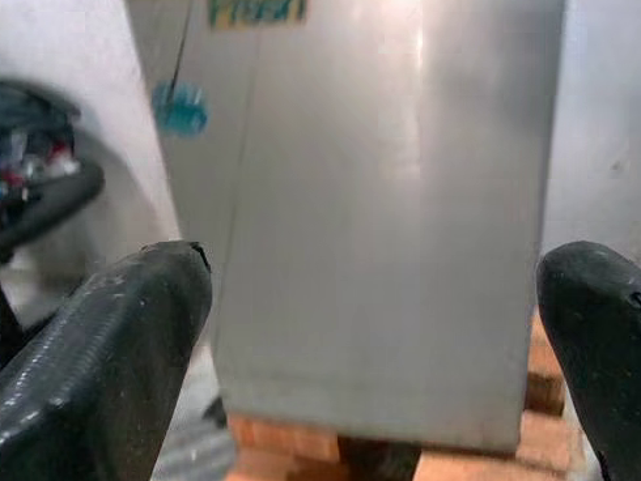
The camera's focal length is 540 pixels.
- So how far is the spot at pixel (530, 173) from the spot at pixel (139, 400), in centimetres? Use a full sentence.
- The real-world distance between the spot at pixel (530, 173) and the spot at pixel (139, 400) is approximately 52.4 cm.
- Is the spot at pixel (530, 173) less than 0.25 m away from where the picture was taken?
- No
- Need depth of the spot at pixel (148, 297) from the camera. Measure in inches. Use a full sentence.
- From the lens, the spot at pixel (148, 297) is about 3.0 in away.
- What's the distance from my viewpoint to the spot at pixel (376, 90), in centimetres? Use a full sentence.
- From where the picture was taken, the spot at pixel (376, 90) is about 52.6 cm away.
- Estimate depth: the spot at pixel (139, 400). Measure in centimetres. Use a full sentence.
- Measured from the camera, the spot at pixel (139, 400) is 7.2 cm away.
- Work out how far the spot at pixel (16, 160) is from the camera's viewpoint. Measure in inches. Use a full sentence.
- The depth of the spot at pixel (16, 160) is 44.6 in.
